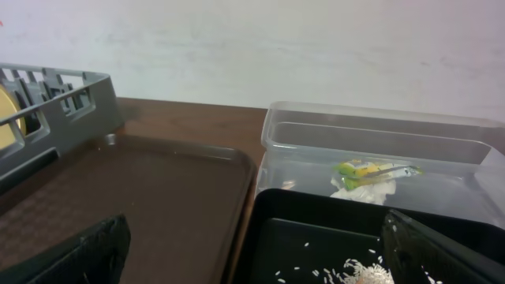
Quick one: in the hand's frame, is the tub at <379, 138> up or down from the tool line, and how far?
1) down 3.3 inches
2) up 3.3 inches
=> 1
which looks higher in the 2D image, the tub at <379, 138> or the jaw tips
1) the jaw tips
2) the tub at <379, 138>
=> 2
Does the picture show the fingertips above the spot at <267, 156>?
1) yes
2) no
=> 2
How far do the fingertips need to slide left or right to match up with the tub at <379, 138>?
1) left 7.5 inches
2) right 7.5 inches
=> 2
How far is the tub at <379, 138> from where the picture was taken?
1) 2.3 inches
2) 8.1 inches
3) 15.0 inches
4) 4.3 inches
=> 3
